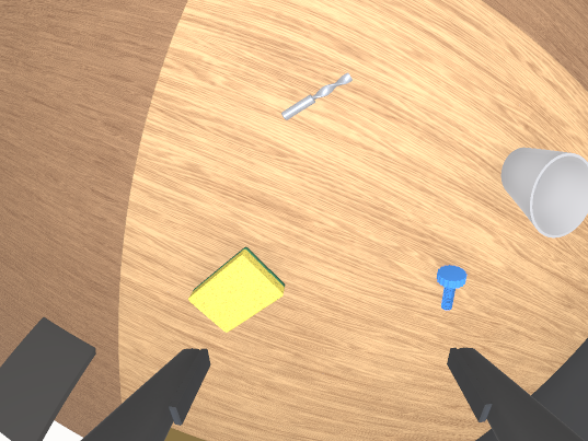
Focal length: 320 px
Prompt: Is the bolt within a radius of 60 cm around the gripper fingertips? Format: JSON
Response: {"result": true}

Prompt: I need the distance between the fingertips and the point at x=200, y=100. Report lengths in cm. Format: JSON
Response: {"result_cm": 31.7}

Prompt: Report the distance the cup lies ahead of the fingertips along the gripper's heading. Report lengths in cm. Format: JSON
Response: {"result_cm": 23.7}

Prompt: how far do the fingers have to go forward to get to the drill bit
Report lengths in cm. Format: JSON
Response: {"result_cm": 24.7}

